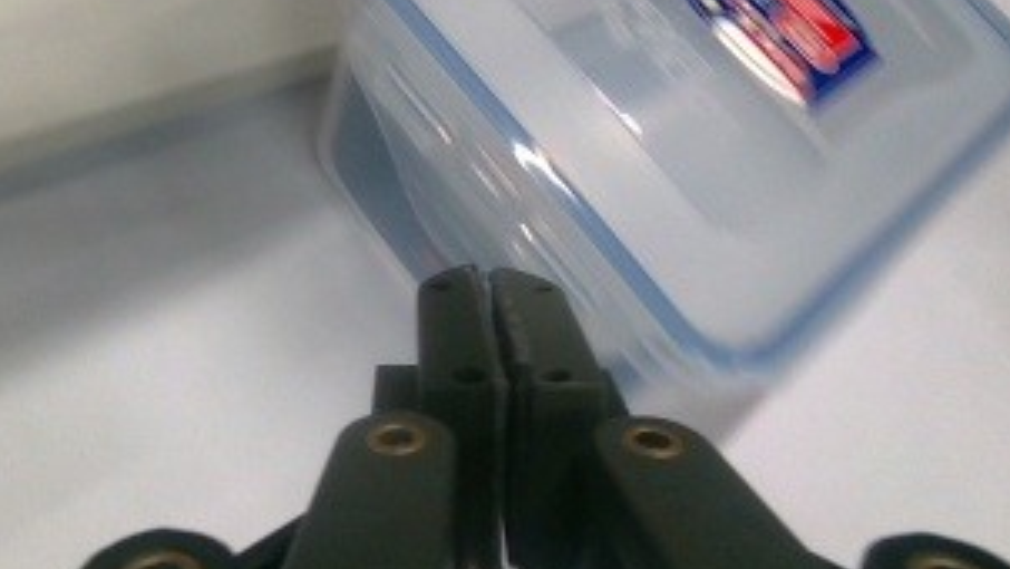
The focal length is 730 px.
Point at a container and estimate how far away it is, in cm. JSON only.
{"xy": [667, 125], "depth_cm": 14.8}
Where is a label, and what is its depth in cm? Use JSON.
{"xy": [787, 28], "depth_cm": 17.5}
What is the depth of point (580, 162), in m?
0.138
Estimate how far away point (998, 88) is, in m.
0.202
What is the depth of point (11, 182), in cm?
16.9
